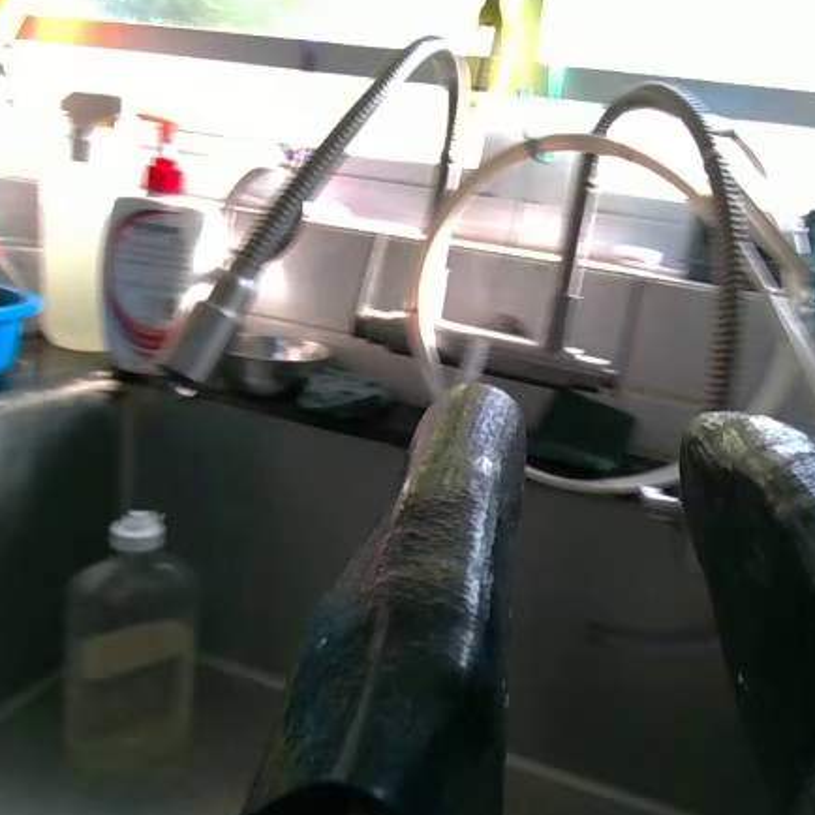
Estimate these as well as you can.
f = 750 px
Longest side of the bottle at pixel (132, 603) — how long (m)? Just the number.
0.177
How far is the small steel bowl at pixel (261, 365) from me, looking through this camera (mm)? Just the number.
550
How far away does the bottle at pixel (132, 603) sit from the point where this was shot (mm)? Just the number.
480
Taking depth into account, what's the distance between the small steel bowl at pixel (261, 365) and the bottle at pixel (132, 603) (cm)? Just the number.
18.3
